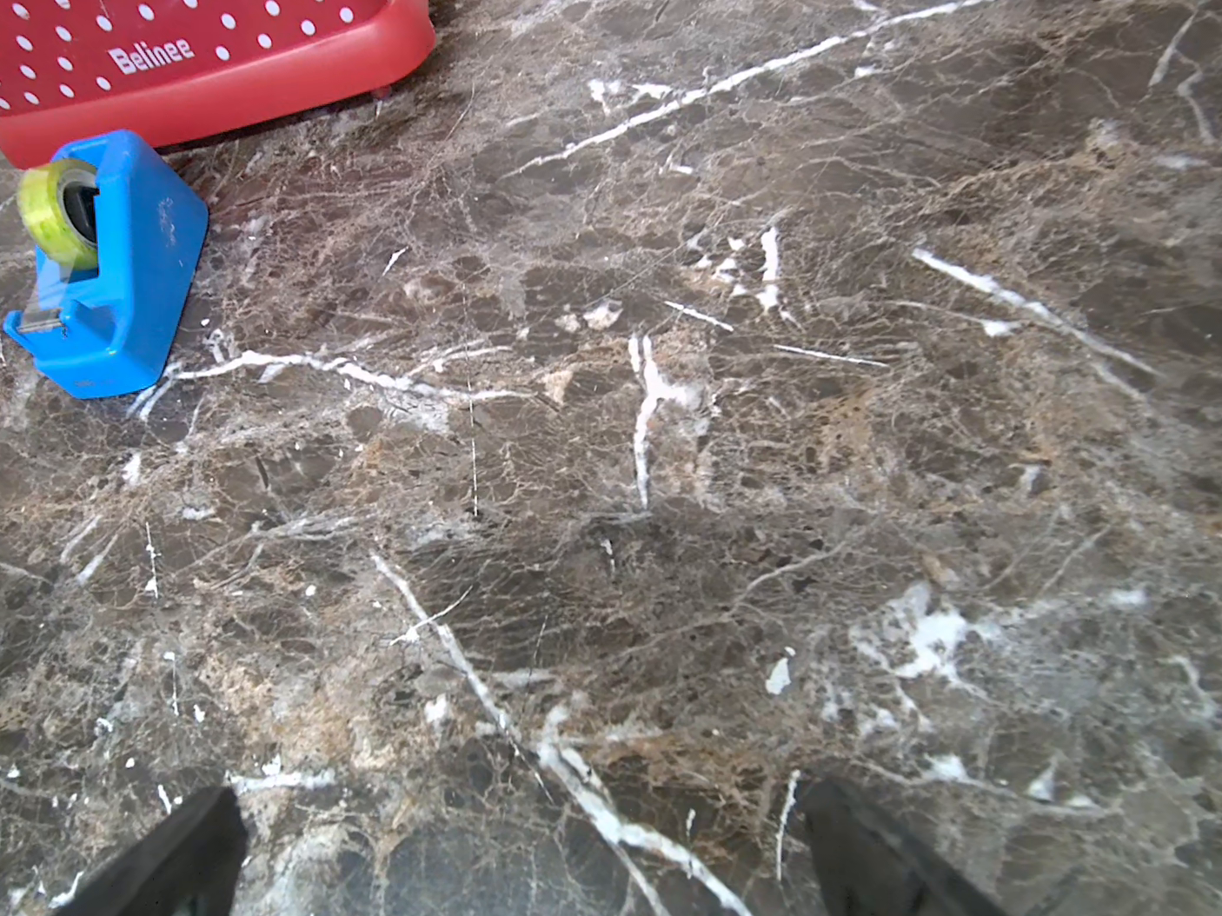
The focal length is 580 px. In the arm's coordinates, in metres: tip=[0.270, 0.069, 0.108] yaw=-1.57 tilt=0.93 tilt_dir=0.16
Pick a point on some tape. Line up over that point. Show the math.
Tape: at (116, 262)
Spot straight below the gripper: (593, 800)
Gap right in the picture ≈ -0.209 m
Gap up in the picture ≈ 0.208 m
Picture right, in the arm's axes = (cos(yaw), sin(yaw)) = (cos(-1.57), sin(-1.57)) = (0.001, -1.000)
Picture up, in the arm's axes = (-sin(yaw), cos(yaw)) = (1.000, 0.001)
Move = gap right × picture right + gap up × picture up = -0.209 × (0.001, -1.000) + 0.208 × (1.000, 0.001) = (0.208, 0.209) m
Goal = tip + move = (0.270, 0.069) + (0.208, 0.209) = (0.478, 0.278) m
Length of the move = √(0.208² + 0.209²) = 0.295 m
Lined up to begin with (within 0.02 m)? 0.295 ≥ 0.02, so no
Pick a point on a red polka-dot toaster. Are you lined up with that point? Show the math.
Red polka-dot toaster: at (162, 36)
Spot straight below the gripper: (593, 800)
Gap right in the picture ≈ -0.195 m
Gap up in the picture ≈ 0.320 m
Picture right, in the arm's axes = (cos(yaw), sin(yaw)) = (cos(-1.57), sin(-1.57)) = (0.001, -1.000)
Picture up, in the arm's axes = (-sin(yaw), cos(yaw)) = (1.000, 0.001)
Move = gap right × picture right + gap up × picture up = -0.195 × (0.001, -1.000) + 0.320 × (1.000, 0.001) = (0.320, 0.195) m
Goal = tip + move = (0.270, 0.069) + (0.320, 0.195) = (0.590, 0.264) m
Length of the move = √(0.320² + 0.195²) = 0.375 m
Lined up (within 0.02 m)? 0.375 ≥ 0.02, so no
